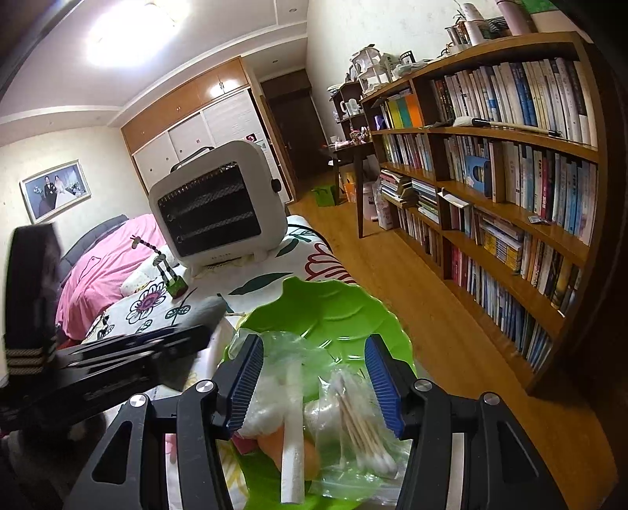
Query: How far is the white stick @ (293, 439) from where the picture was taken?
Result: 13.4 cm
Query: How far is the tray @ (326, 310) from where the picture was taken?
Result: 26.8 cm
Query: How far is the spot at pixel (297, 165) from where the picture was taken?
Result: 458.1 cm
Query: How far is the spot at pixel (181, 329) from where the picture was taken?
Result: 15.0 cm
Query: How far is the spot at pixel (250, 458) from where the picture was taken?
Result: 14.7 cm
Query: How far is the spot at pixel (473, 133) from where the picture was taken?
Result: 54.4 cm
